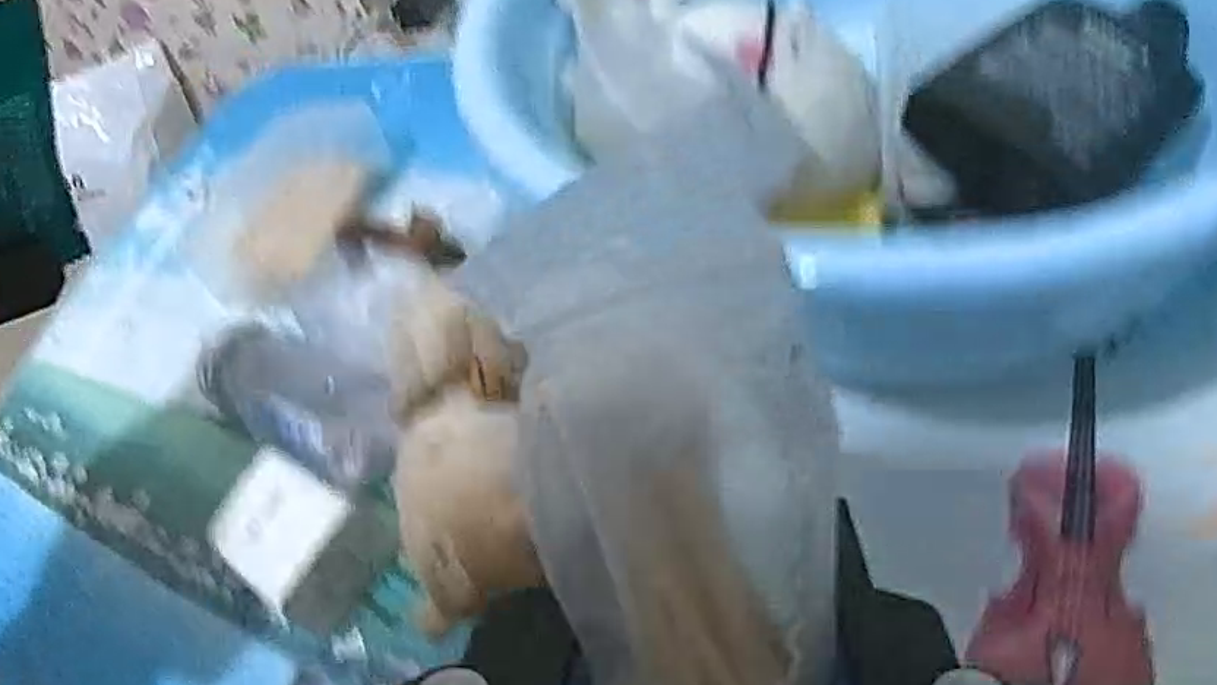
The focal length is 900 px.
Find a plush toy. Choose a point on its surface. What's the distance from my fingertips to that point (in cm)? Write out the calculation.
Where the fingertips would meet: at (721, 535), depth ≈ 12.9 cm
Plush toy: at (651, 49), depth ≈ 26.0 cm
Ahead = object depth − fingertip depth = 26.0 − 12.9 = 13.1 cm
Right of the fingertips ≈ -1.9 cm
Down from the fingertips ≈ -10.7 cm
Distance = √(ahead² + right² + down²) = √(13.1² + (-1.9)² + (-10.7)²) = 17.0 cm
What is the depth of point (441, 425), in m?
0.211
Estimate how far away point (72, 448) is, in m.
0.308
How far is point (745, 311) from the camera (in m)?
0.099
